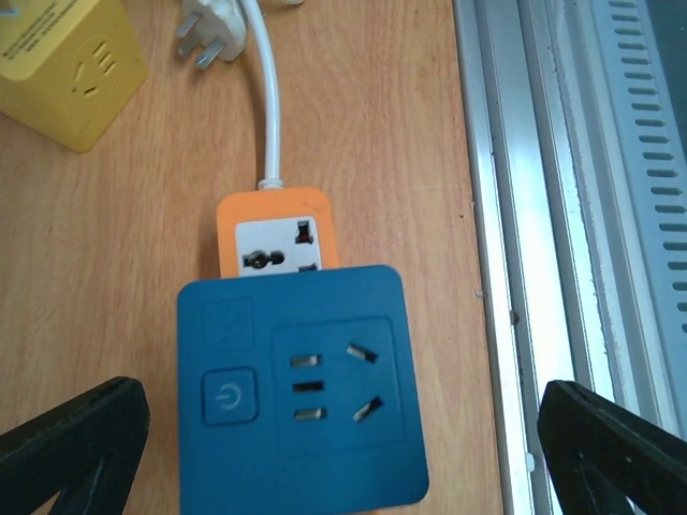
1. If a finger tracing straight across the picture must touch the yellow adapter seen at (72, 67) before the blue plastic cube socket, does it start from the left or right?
left
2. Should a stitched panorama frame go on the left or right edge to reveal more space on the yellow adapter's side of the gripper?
left
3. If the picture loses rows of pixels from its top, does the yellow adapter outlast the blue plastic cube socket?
no
